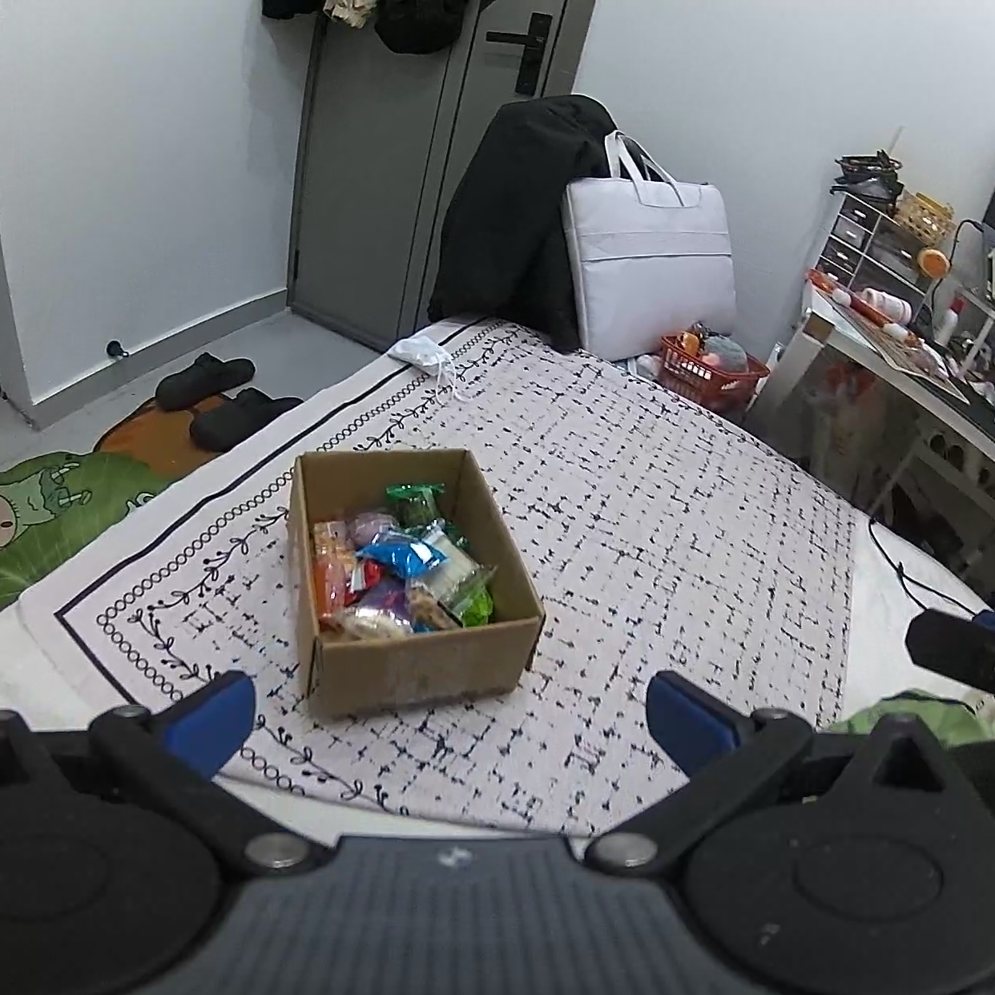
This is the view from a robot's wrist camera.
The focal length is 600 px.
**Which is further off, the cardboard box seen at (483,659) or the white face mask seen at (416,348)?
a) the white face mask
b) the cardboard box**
a) the white face mask

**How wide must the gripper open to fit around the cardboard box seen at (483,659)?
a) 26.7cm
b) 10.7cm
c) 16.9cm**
c) 16.9cm

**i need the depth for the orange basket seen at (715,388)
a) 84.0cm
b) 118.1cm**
a) 84.0cm

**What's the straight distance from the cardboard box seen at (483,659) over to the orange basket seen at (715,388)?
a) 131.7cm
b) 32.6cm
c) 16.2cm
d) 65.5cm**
d) 65.5cm

